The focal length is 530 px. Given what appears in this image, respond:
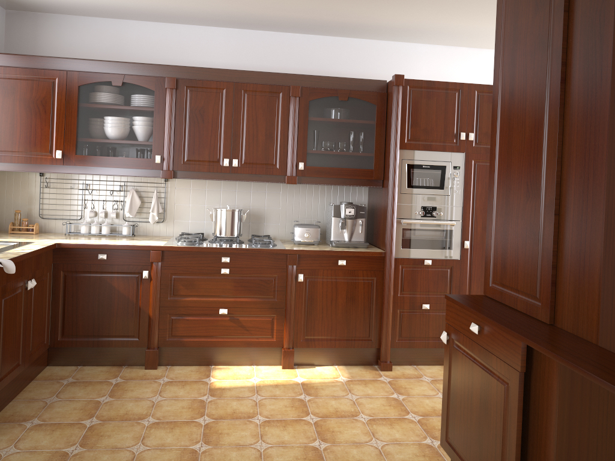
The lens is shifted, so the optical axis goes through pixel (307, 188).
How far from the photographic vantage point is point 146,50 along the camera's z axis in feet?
13.3

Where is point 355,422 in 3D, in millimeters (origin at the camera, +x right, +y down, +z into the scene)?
(257, 1248, 2820)

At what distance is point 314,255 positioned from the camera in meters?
3.65

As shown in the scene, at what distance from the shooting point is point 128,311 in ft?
11.4

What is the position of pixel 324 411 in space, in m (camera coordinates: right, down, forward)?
(0.09, 1.24, 2.94)

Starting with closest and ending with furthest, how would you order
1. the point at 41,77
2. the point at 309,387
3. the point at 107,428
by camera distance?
the point at 107,428
the point at 309,387
the point at 41,77

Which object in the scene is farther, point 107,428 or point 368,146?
point 368,146

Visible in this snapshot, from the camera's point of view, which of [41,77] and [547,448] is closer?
[547,448]

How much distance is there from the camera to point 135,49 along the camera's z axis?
13.2 feet

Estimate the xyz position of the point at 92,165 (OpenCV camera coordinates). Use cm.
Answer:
(-144, -15, 356)

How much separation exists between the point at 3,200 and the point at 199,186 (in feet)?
4.68

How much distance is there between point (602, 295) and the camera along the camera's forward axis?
5.36 ft

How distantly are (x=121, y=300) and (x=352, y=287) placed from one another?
5.08ft

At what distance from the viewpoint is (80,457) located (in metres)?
2.35

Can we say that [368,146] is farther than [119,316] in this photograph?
Yes

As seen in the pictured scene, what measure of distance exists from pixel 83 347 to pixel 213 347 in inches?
32.9

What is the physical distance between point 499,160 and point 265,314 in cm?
199

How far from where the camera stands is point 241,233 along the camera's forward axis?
3.84 metres

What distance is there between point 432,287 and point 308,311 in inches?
35.5

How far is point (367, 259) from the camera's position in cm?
370

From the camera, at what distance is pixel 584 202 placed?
173cm

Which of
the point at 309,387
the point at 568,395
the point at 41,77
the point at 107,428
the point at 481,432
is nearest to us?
the point at 568,395

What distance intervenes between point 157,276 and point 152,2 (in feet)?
6.05
